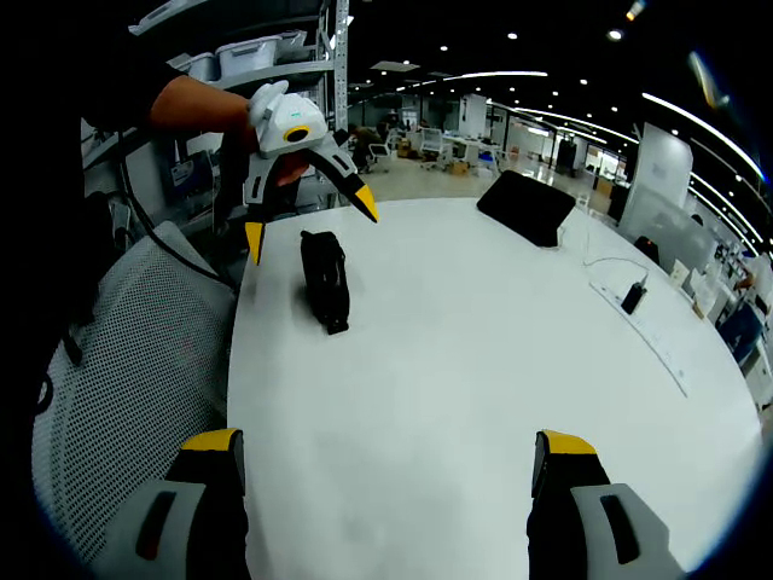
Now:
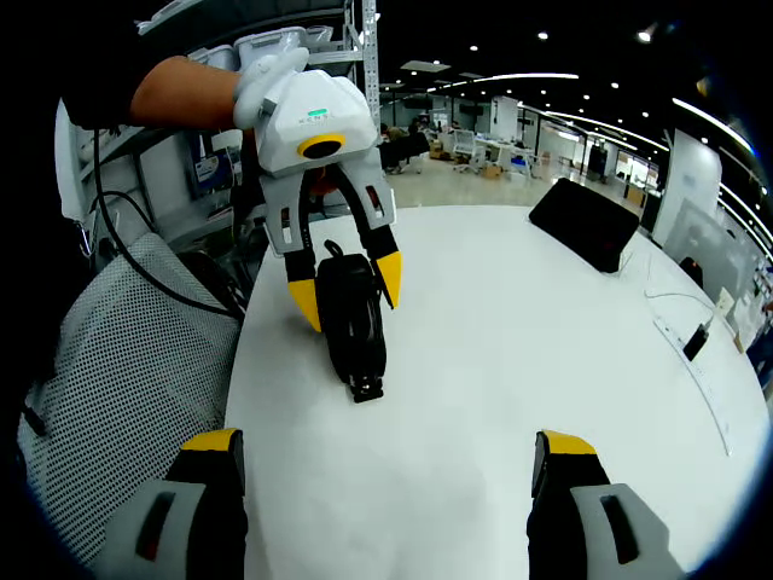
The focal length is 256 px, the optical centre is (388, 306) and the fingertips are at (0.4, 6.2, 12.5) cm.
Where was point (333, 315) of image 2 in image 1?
[313, 268]
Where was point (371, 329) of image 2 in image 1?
[338, 279]
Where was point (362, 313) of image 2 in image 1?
[332, 267]
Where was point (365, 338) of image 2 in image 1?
[333, 285]
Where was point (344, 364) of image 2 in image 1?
[322, 307]
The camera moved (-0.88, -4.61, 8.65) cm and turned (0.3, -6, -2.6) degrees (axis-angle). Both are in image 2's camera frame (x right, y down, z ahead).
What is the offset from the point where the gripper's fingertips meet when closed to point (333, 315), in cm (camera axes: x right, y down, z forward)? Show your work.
Same point in image 1: (313, 268)
Lens distortion: small
Corrected for the turn = (313, 268) rotated by (-0.3, 6, 2.6) degrees = (343, 268)
Shift in y = 268 − 315 = -47 px
Pixels from centre = 268 − 306 = -38 px
Depth = (focal length × move down − pixels from centre × move ahead) / shift = (256 × (-4.61) − (-38) × 8.65) / (-47) = (-1180.16 − (-328.7)) / (-47) = -851.46 / (-47) = 18.1 cm
Right of the camera = (x − centre x) × depth / focal length = (333 − 388) × 18.1 / 256 = -3.9 cm
Down from the camera = (y − centre y) × depth / focal length = (315 − 306) × 18.1 / 256 = 0.6 cm
Offset = (right, down, depth) − fingertips = (-3.9, 0.6, 18.1) − (0.4, 6.2, 12.5) = (-4.3, -5.6, 5.6) cm
Would the fingertips close on that exact spot? no
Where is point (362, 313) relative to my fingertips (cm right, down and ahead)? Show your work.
Same point in image 1: (332, 267)
Lens distortion: small
Corrected for the turn = (332, 267) rotated by (-0.3, 6, 2.6) degrees = (361, 267)
Shift in y = 267 − 313 = -46 px
Pixels from centre = 267 − 306 = -39 px
Depth = (focal length × move down − pixels from centre × move ahead) / shift = (256 × (-4.61) − (-39) × 8.65) / (-46) = (-1180.16 − (-337.35)) / (-46) = -842.81 / (-46) = 18.3 cm
Right of the camera = (x − centre x) × depth / focal length = (362 − 388) × 18.3 / 256 = -1.9 cm
Down from the camera = (y − centre y) × depth / focal length = (313 − 306) × 18.3 / 256 = 0.5 cm
Offset = (right, down, depth) − fingertips = (-1.9, 0.5, 18.3) − (0.4, 6.2, 12.5) = (-2.3, -5.7, 5.8) cm
Would the fingertips close on that exact spot? no
